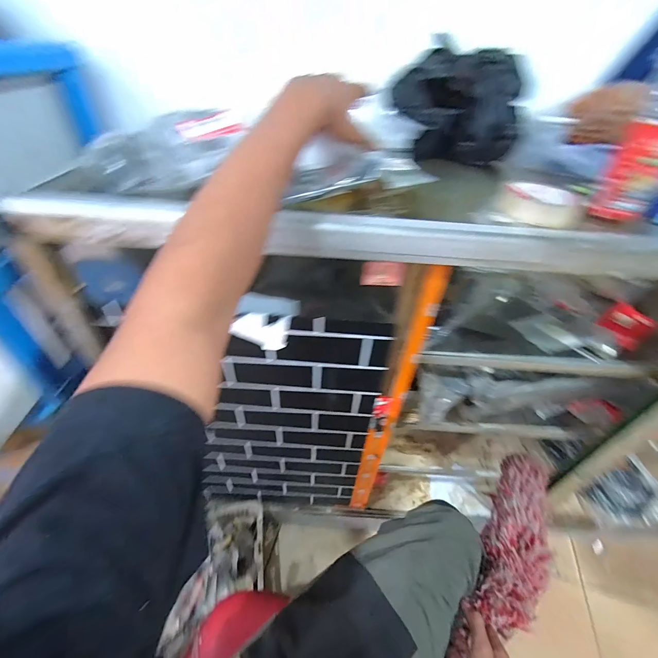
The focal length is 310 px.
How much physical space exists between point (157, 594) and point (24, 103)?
2.279ft

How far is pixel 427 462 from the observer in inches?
41.94

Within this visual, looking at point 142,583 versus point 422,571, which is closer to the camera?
point 142,583

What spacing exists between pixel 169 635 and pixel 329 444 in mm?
538

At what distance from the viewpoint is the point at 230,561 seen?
31.39 inches

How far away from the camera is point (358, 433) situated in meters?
0.66

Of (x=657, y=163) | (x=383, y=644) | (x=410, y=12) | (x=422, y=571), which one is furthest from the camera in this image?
(x=410, y=12)

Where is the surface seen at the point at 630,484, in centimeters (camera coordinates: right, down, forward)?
(68.8, 35.5, 71.8)

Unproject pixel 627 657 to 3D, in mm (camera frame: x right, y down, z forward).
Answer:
(745, 820, 785)

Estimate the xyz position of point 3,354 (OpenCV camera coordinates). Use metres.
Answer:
(-0.462, 0.036, 0.447)

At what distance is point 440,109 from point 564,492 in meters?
1.13

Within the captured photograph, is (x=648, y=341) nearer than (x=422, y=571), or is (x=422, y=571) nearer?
(x=422, y=571)

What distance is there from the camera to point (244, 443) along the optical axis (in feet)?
2.32

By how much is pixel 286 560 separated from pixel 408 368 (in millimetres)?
760

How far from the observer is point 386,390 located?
558mm

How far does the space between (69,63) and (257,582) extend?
1095 millimetres

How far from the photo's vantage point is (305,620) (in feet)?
1.36

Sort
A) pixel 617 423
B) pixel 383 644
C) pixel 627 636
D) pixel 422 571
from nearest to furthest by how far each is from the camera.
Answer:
pixel 383 644, pixel 422 571, pixel 617 423, pixel 627 636

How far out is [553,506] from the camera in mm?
986

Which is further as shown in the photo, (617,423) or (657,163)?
(617,423)

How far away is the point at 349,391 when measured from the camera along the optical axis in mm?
570

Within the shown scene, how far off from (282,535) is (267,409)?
573 millimetres

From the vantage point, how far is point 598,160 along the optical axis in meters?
0.49
